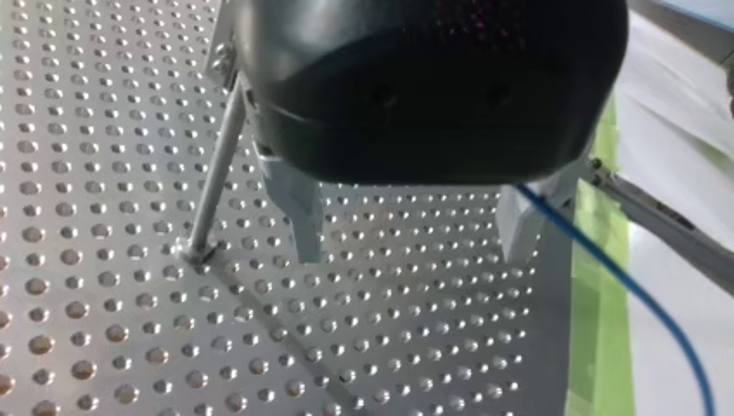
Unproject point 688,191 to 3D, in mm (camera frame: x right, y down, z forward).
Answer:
(346, -36, 581)

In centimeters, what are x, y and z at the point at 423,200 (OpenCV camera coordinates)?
(3.6, -1.7, 37.8)

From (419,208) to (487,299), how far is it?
0.078m

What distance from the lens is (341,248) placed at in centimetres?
31.6

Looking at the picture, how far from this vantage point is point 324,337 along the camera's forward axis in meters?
0.274

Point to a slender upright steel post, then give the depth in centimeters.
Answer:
(215,163), 22.9 centimeters

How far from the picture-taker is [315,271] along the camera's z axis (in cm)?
29.8

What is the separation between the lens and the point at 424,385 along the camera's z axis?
0.281 m

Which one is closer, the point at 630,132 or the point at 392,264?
the point at 392,264

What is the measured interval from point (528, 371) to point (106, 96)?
303 mm

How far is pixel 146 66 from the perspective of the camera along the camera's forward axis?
1.134 ft

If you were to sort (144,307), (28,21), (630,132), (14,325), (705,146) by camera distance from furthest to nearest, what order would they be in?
(705,146) > (630,132) > (28,21) > (144,307) > (14,325)

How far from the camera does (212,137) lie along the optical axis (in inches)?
13.17

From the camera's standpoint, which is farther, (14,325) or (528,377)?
(528,377)

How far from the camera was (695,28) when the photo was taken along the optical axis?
1.026 m

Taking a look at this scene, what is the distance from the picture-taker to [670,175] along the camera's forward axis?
587 millimetres

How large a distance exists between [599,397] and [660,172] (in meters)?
0.346

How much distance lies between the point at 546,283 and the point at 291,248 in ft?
0.617
